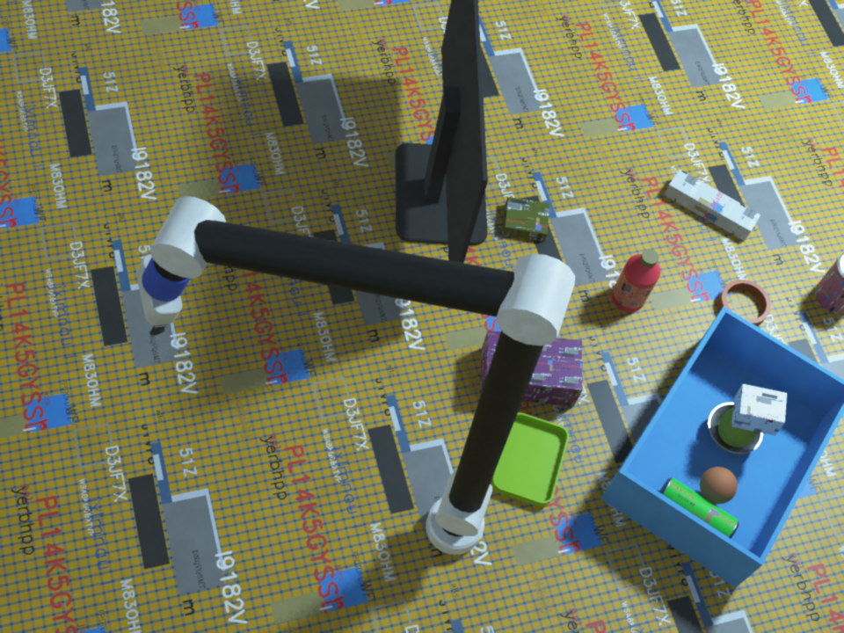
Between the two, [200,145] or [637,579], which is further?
[200,145]

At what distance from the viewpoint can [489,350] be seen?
2.107m

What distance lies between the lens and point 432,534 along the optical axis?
1972 mm

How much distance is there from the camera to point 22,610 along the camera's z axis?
1.868m

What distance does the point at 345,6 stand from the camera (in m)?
2.527

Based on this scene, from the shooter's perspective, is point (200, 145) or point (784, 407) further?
point (200, 145)

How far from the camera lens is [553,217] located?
2338 mm

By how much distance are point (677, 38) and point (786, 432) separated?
900mm

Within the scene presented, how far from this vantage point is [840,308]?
229.1 cm

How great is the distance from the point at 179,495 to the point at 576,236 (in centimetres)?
87.3

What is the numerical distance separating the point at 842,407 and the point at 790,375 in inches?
4.63

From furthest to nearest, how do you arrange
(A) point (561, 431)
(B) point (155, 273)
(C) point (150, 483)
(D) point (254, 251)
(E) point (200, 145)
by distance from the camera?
1. (E) point (200, 145)
2. (A) point (561, 431)
3. (C) point (150, 483)
4. (B) point (155, 273)
5. (D) point (254, 251)

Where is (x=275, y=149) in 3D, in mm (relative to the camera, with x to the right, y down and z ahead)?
(-275, -315, 2334)

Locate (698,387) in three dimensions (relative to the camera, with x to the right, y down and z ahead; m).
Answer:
(0.489, 0.125, 2.196)

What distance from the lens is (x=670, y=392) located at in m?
2.050

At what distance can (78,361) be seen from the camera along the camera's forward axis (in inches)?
81.70

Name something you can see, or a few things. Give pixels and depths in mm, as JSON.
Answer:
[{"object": "ball", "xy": [718, 485], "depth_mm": 2026}, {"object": "box", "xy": [759, 410], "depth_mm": 2043}]

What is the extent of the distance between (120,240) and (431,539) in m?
0.766
